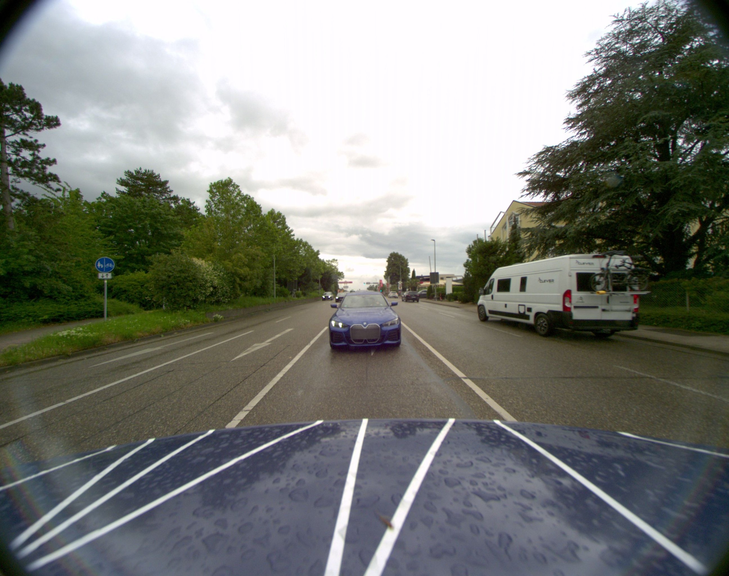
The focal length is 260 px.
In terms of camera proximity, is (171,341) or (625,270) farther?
(171,341)

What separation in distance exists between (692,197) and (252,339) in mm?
16696

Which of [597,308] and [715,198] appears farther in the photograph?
[715,198]

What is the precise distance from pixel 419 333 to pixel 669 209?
994cm

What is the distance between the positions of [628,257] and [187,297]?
57.9 feet

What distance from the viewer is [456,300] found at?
3099cm

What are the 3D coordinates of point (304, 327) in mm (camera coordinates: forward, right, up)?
(11773, -2839, -1693)

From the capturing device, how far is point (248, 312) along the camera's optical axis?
63.5 ft

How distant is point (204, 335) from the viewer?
36.0 ft

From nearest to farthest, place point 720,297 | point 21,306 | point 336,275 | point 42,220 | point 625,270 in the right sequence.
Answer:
point 625,270, point 720,297, point 21,306, point 42,220, point 336,275

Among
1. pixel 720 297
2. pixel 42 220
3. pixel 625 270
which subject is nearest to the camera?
pixel 625 270

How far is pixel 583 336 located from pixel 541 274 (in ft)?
7.67

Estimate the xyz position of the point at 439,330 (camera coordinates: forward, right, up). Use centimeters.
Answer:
(985, 282, -151)

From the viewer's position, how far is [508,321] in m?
9.83

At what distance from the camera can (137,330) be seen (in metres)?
9.69

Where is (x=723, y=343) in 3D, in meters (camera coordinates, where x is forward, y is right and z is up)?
(6.80, 9.51, -1.40)

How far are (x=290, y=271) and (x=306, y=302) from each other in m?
6.53

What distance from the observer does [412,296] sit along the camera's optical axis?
32483 millimetres

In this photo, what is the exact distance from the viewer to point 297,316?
17.8 metres

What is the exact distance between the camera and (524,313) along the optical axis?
8.79 metres

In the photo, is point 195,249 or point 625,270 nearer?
point 625,270

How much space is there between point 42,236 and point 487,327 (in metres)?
24.7

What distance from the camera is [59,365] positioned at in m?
6.73
